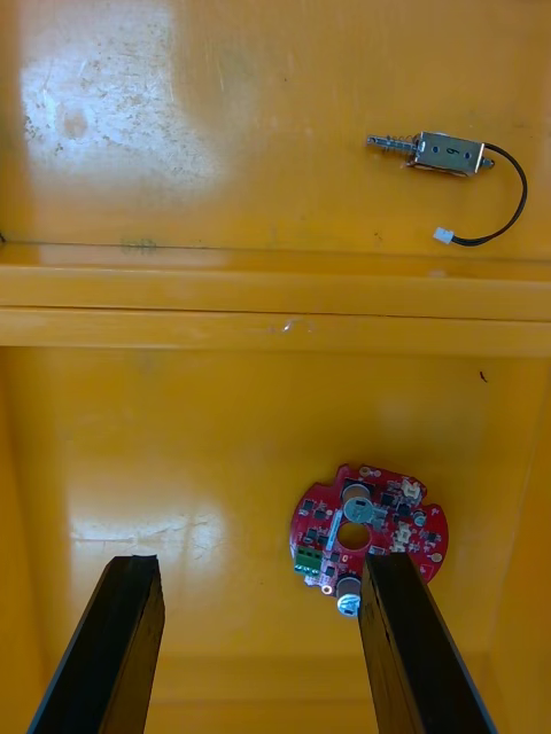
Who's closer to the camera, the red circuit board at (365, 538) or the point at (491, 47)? point at (491, 47)
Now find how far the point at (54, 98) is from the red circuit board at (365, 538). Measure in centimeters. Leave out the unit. 28.3
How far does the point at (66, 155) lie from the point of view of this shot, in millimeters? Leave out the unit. 212
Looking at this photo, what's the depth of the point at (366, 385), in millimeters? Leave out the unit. 249
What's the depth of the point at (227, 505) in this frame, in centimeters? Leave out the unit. 26.7
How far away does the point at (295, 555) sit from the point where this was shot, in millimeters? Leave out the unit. 265
